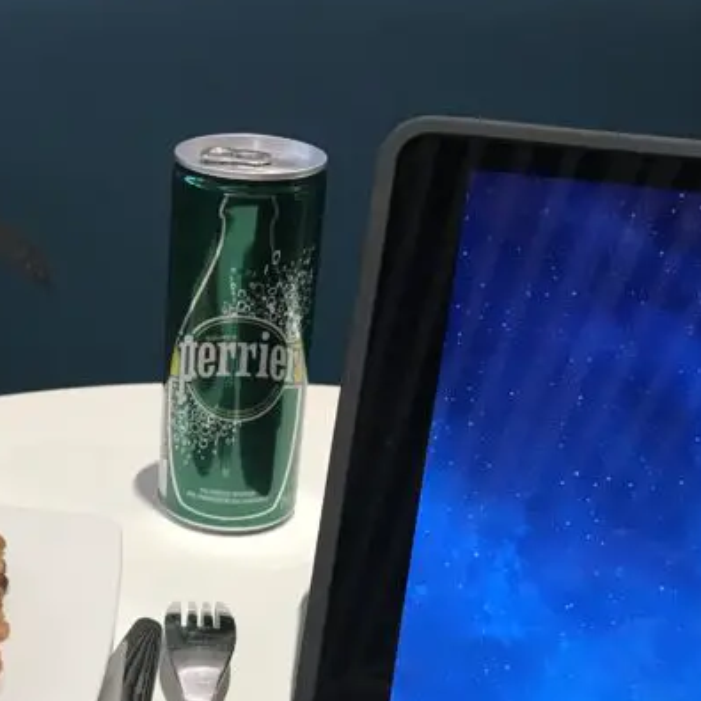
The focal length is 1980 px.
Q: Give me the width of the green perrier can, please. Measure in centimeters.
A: 5.3 centimetres
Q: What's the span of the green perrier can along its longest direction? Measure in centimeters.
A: 14.7 centimetres
